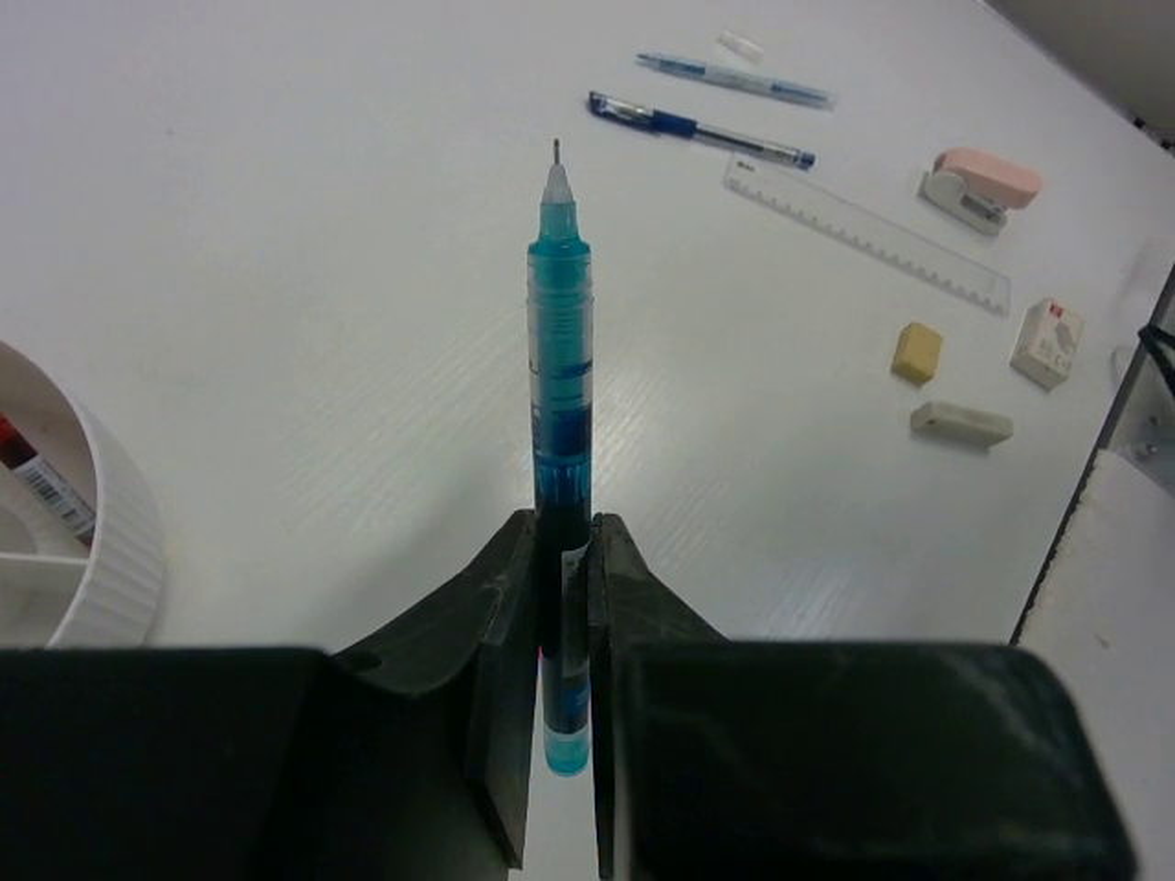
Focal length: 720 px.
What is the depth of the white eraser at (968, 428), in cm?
40.5
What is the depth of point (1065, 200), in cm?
52.9
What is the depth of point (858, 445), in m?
0.402
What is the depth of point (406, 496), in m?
0.328
